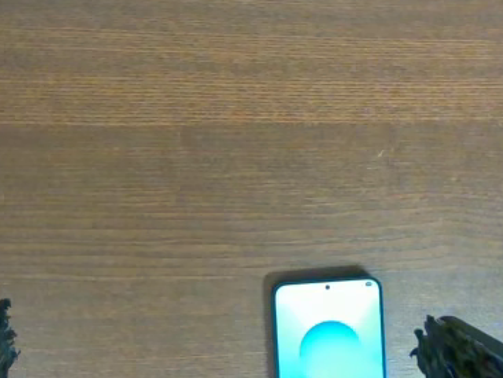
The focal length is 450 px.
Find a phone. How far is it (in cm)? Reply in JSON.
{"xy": [326, 309], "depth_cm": 30.0}
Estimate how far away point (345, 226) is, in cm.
31.3
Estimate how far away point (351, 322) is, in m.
0.301
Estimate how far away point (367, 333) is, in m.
0.301
